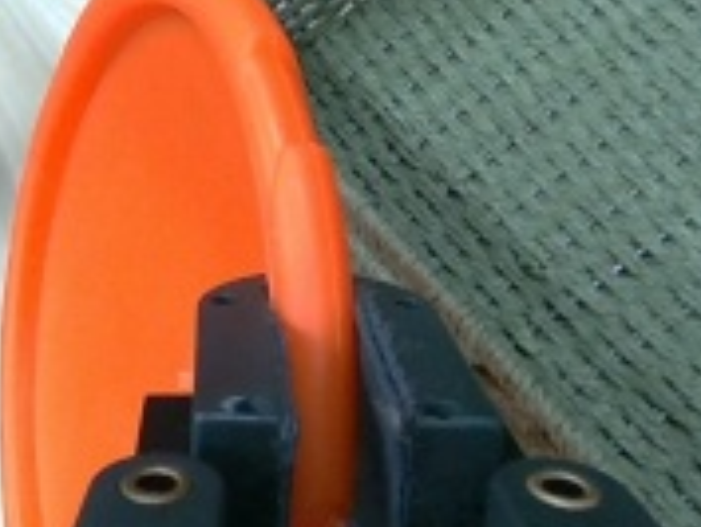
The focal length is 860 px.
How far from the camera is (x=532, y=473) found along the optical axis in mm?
75

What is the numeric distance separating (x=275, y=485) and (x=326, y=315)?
0.021m

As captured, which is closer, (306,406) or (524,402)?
(306,406)

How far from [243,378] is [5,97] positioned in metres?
0.473

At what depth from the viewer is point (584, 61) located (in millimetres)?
383

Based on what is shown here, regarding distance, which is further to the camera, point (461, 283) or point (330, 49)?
point (330, 49)

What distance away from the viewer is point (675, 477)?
0.294 metres

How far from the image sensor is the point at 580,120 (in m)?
0.369

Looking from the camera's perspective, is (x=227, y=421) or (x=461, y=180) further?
(x=461, y=180)

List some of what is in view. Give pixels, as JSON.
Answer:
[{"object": "plate", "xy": [136, 263]}]

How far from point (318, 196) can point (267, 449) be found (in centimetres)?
3.1

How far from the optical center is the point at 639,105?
0.366m

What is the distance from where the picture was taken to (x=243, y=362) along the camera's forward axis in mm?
84

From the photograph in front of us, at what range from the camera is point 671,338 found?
0.316 m

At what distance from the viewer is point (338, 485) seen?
0.293 ft

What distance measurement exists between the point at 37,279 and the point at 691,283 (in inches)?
8.90

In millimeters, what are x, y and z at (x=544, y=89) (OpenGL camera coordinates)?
(80, 73, -381)

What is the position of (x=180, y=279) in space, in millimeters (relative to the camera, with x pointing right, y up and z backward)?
(-39, -4, -190)
